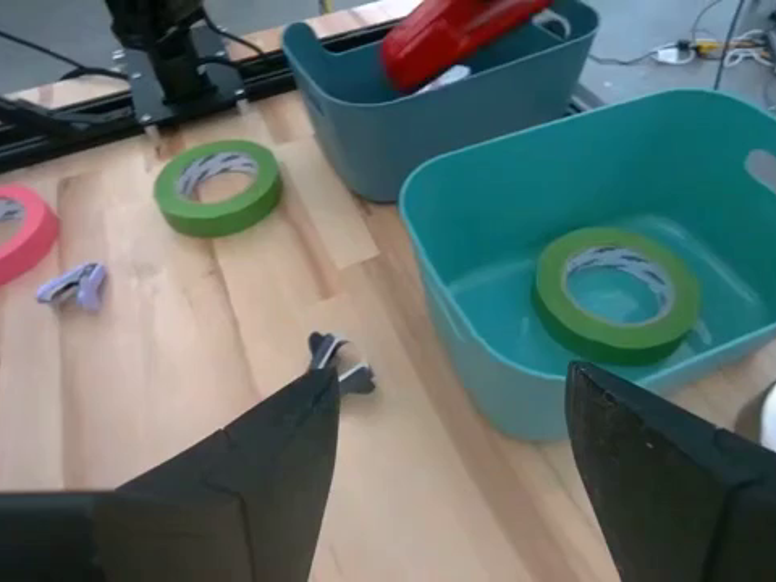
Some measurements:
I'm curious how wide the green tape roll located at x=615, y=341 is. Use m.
0.117 meters
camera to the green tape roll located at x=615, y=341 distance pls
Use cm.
36.6 centimeters
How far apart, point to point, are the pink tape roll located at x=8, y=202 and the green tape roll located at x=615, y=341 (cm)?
57.4 centimeters
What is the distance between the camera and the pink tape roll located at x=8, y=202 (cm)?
51.3 centimeters
